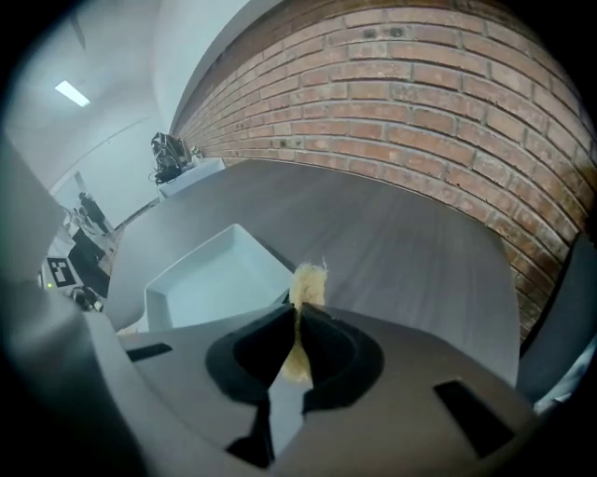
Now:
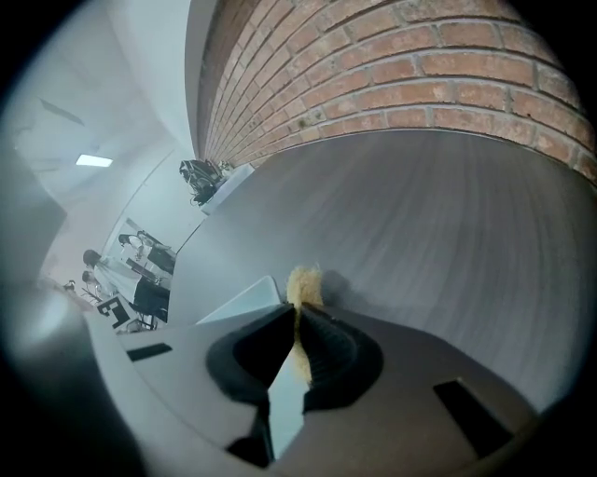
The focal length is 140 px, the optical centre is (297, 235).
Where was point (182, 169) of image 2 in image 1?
[155, 140]
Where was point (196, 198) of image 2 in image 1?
[157, 175]
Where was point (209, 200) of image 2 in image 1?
[170, 181]
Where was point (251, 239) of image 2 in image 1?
[215, 227]
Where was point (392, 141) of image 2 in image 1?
[345, 181]
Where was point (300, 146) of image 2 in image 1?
[275, 161]
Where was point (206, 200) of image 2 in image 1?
[167, 180]
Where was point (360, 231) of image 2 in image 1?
[303, 236]
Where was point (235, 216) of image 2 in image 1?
[200, 204]
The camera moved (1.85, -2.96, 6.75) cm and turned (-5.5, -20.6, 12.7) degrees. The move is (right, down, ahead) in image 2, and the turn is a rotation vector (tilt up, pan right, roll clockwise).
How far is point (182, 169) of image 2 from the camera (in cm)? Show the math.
Match in image 1: (155, 140)
Lens distortion: too large to triangulate
Depth ~ 105.8 cm
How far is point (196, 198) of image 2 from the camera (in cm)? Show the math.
Match in image 1: (157, 175)
Lens distortion: too large to triangulate
Depth ~ 106.7 cm
